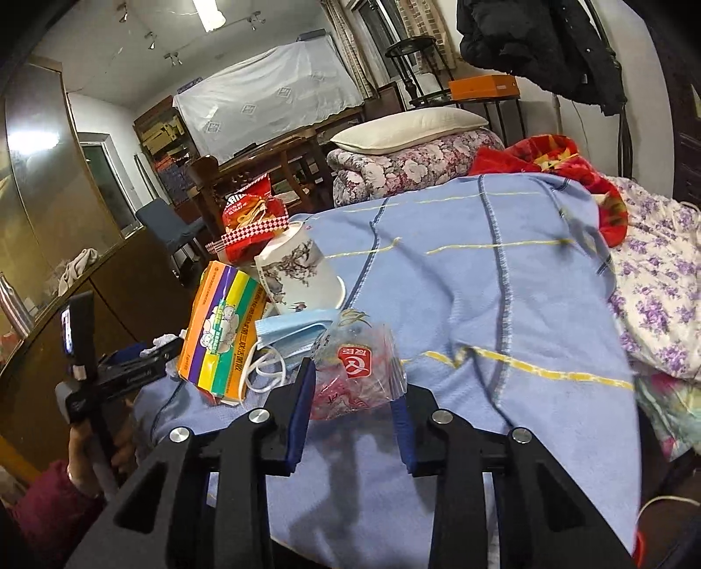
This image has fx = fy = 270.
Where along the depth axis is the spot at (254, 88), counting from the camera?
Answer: Measured from the camera, the spot at (254, 88) is 2.178 m away.
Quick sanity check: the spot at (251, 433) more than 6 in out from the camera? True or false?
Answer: False
